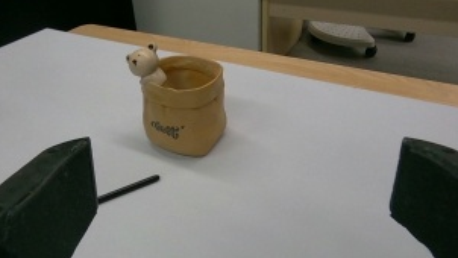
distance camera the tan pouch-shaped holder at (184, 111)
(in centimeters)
It's roughly 29.2 centimeters from the lens.
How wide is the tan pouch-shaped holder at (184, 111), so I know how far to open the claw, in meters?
I'd put it at 0.074 meters.
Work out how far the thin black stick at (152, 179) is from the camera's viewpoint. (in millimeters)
Depth: 300 millimeters.
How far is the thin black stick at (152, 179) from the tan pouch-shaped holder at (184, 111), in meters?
0.069 meters
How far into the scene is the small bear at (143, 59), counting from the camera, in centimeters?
Maybe 28.5 centimeters.
